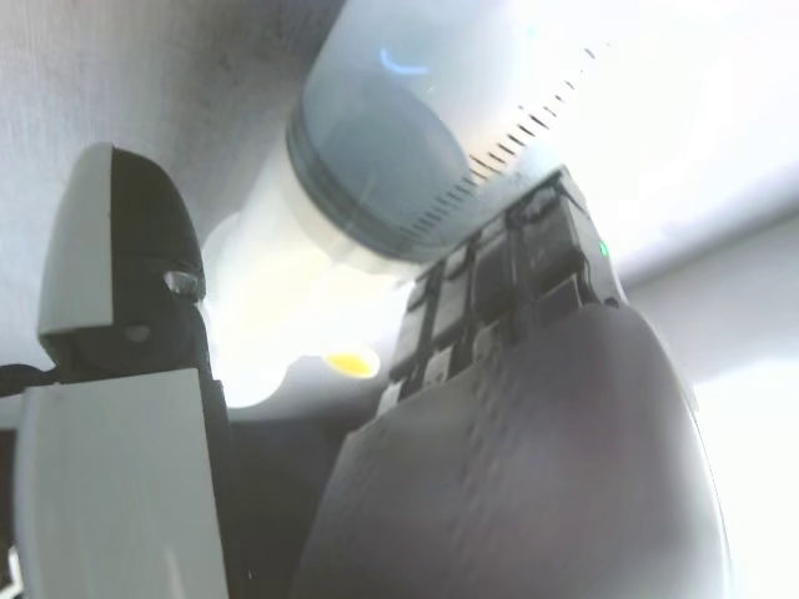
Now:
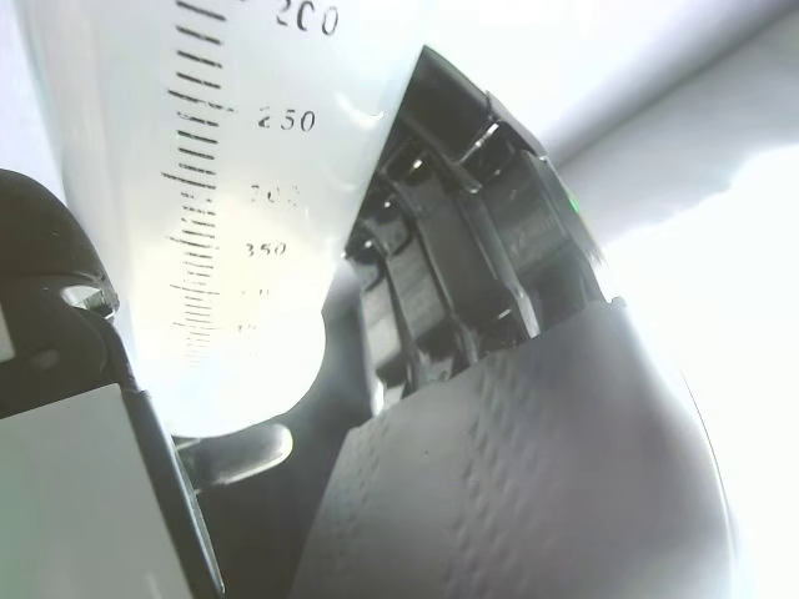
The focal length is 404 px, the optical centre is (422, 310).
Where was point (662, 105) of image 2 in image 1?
[778, 236]
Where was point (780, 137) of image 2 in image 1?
out of view
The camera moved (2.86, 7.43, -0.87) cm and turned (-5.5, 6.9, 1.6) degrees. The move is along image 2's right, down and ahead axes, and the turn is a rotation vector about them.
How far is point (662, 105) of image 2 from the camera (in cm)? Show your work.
Same point in image 1: (778, 236)
Lens distortion: small
With the camera's turn undone = (778, 236) rotated by (5.5, -6.9, -1.6) degrees = (704, 195)
Disparity in y = 195 - 105 = 90 px
Pixels from centre = 195 - 310 = -115 px
Depth = (focal length * move down - pixels from centre * move ahead) / disparity = (404 * 7.43 - (-115) * (-0.87)) / 90 = (3001.72 - 100.05) / 90 = 2901.67 / 90 = 32.2 cm
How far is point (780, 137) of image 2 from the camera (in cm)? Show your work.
Same point in image 1: out of view, so can't triangulate
Depth ≈ 27.4 cm
